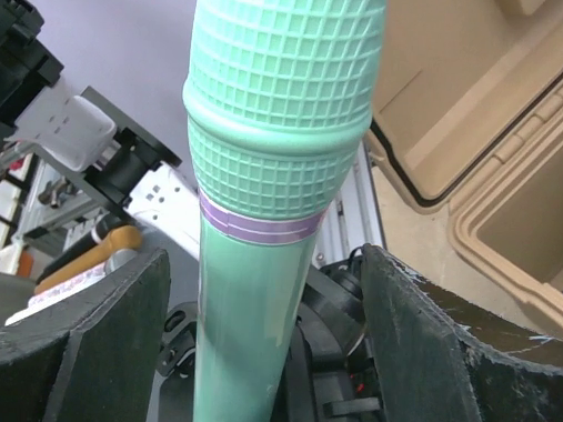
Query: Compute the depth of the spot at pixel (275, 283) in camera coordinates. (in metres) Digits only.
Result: 0.132
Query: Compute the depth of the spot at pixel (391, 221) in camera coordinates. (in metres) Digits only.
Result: 0.556
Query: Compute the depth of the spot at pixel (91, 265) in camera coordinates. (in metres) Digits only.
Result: 0.760
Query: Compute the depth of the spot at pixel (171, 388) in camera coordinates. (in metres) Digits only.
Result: 0.220
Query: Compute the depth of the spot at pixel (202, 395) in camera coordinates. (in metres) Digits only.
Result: 0.177
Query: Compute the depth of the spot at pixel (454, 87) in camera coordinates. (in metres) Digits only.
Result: 0.332
